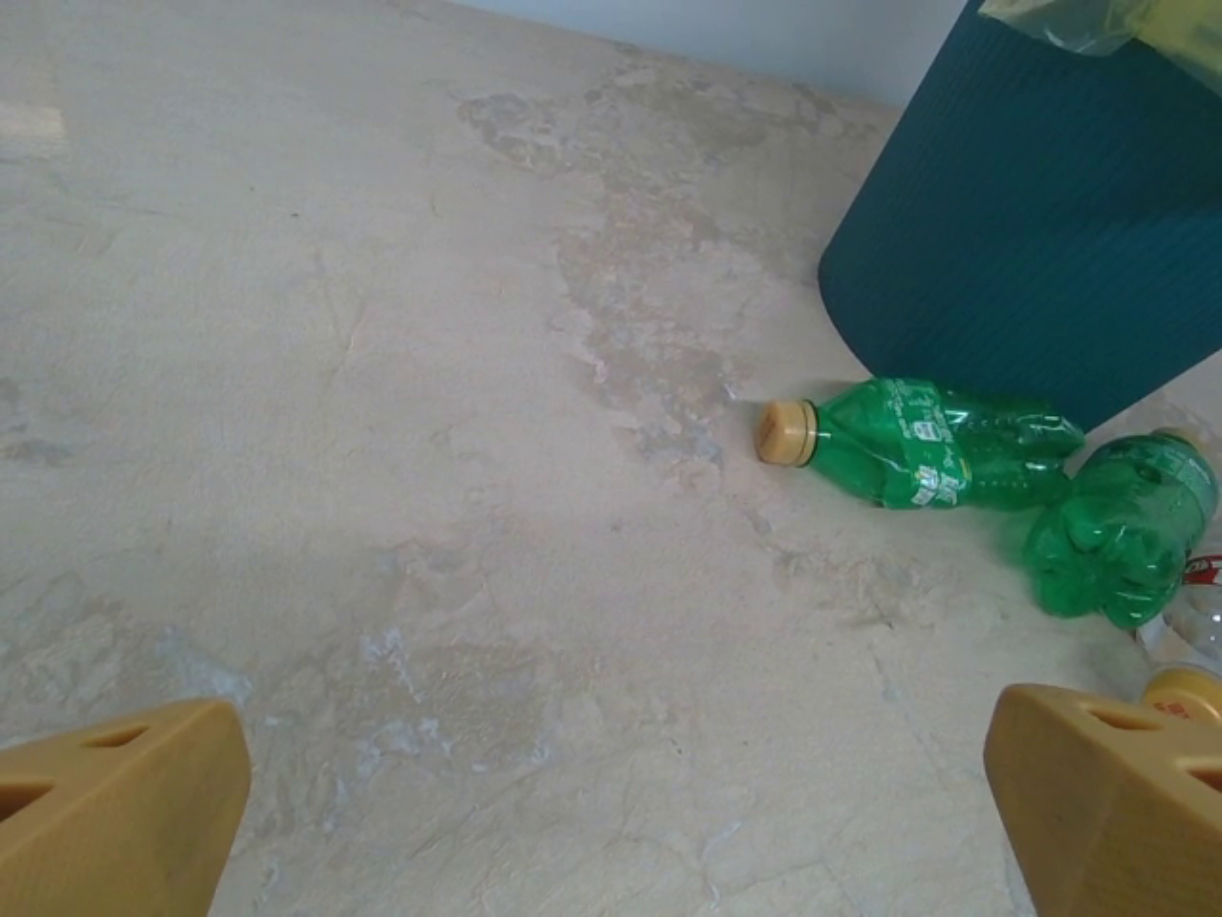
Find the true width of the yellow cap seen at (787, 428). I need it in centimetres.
Around 2.8 cm
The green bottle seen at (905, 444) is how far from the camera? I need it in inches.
Around 13.7 in
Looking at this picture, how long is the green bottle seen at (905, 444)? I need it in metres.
Around 0.160 m
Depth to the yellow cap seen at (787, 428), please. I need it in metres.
Around 0.343 m
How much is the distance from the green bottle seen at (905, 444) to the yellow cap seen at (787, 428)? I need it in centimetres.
Around 5.7 cm
